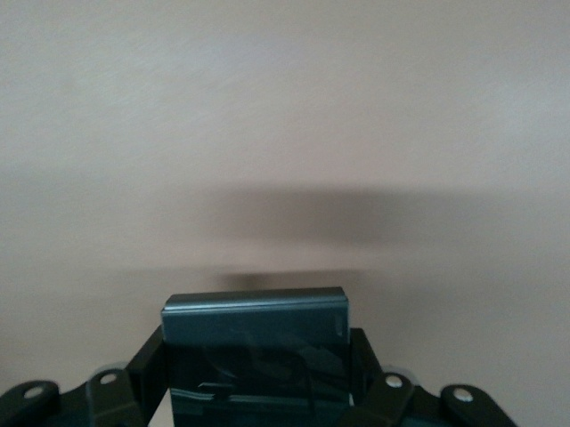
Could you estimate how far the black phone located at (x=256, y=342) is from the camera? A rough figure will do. 0.13 meters.
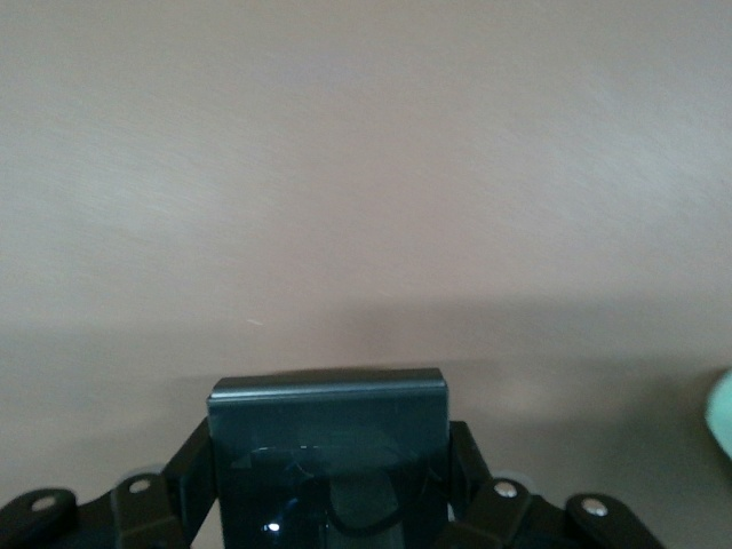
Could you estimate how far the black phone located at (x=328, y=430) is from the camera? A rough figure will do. 0.13 meters.
